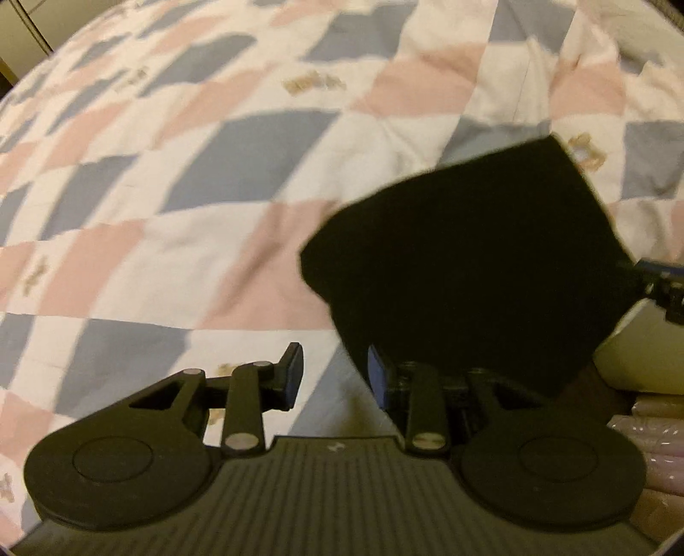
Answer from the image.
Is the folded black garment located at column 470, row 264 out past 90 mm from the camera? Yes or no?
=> Yes.
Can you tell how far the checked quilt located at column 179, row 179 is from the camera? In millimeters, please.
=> Roughly 297 mm.
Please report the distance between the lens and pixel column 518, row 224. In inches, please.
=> Roughly 9.2 in.
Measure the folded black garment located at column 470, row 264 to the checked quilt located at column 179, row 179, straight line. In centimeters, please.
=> Roughly 29.4 cm.
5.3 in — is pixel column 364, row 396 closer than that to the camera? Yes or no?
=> No.
